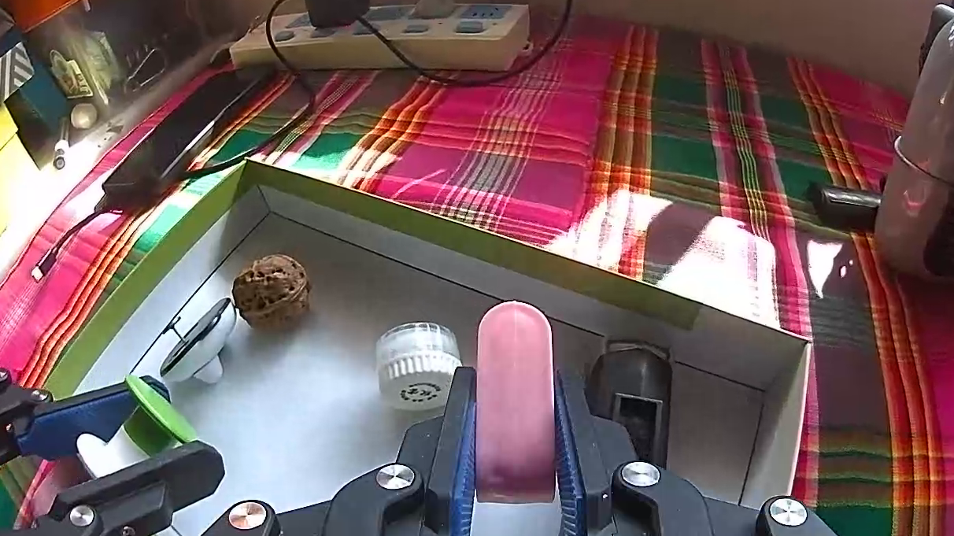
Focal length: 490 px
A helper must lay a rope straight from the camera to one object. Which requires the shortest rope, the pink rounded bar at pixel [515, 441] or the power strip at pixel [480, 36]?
The pink rounded bar.
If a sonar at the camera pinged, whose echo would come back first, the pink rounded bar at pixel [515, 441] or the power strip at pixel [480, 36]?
The pink rounded bar.
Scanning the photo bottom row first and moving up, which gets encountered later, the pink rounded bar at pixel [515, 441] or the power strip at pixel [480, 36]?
The power strip.
